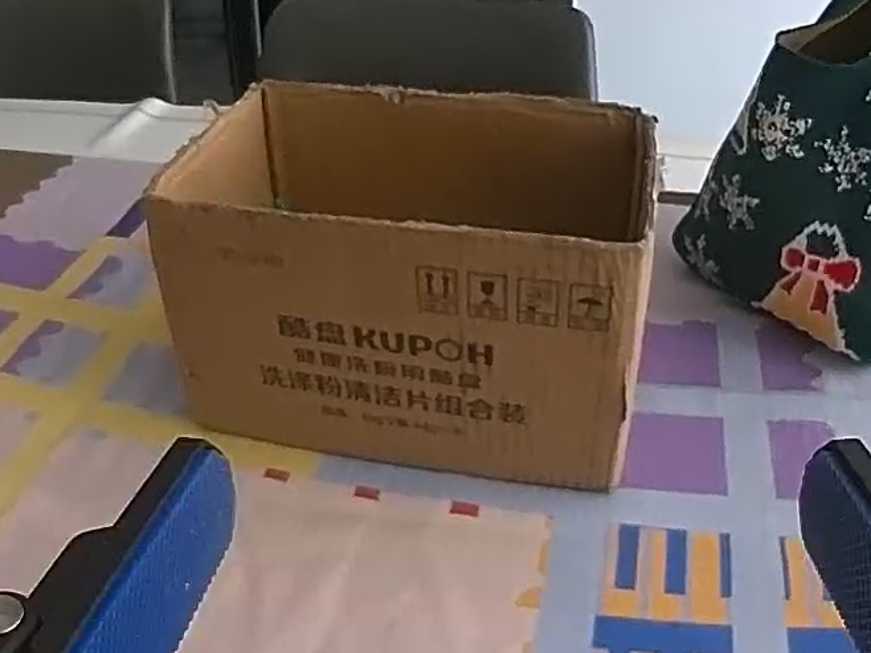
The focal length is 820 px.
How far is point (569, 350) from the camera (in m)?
0.35
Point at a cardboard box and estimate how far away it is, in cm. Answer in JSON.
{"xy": [391, 274], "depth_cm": 34.5}
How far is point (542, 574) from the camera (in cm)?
35.4
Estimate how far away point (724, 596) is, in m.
0.34
